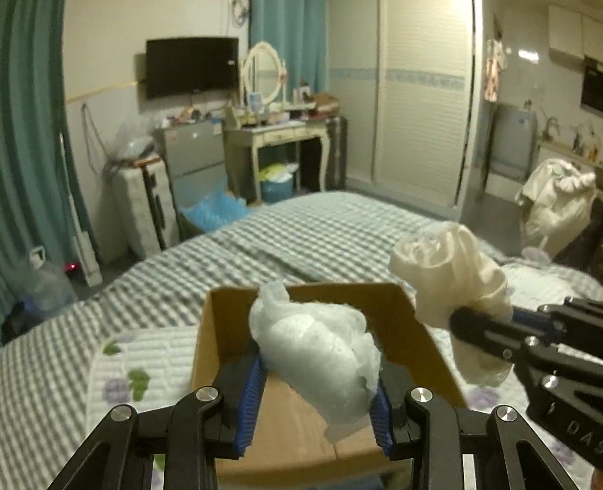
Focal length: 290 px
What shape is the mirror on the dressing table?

Oval

Distance between the cream cloth at column 452, row 274 and the grey checked bedspread at column 315, row 236 please
Report lengths in metres. Tell me briefly.

Somewhere around 0.47 metres.

Pixel column 314, row 170 is it farther from camera than the open cardboard box at column 239, row 321?

yes

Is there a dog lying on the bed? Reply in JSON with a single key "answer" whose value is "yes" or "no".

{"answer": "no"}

What's the depth of pixel column 196, row 31 in this frame, in metres? Answer in a sentence.

I'd estimate 1.61 metres.

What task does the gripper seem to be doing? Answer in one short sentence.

It seems to be moving a soft white bundle into or out of an open cardboard box.

How far back from the lens is the grey checked bedspread at column 315, row 236, in metres? Tell me briefly.

Roughly 0.59 metres from the viewpoint.

